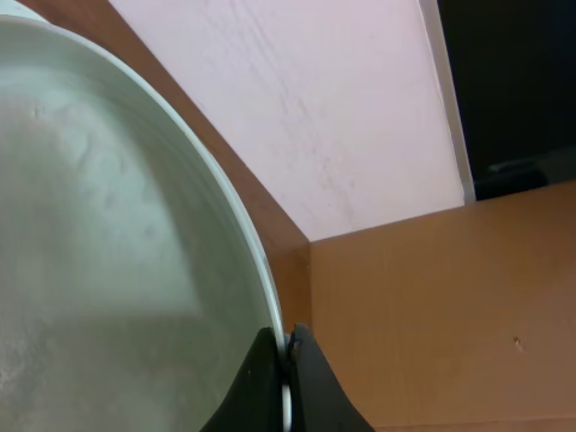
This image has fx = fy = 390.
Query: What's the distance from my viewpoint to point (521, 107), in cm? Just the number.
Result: 64.8
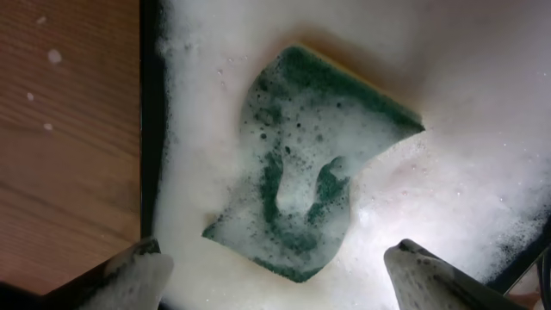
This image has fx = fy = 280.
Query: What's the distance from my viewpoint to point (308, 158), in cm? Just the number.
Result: 13.6
